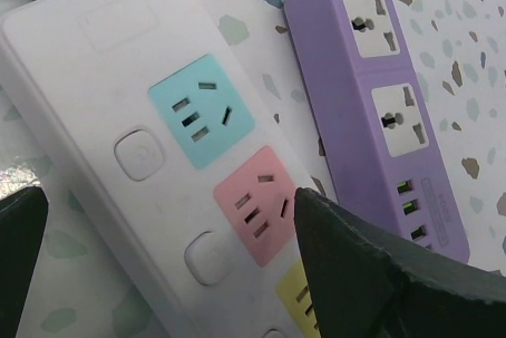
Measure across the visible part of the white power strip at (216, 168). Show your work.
Actual size ≈ 7.5 cm
Opposite edges: (107, 240), (278, 129)
Apparent size = sqrt((278 - 107)^2 + (240 - 129)^2) = 204 px
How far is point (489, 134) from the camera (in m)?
0.314
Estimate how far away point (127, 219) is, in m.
0.133
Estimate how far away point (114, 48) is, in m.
0.144
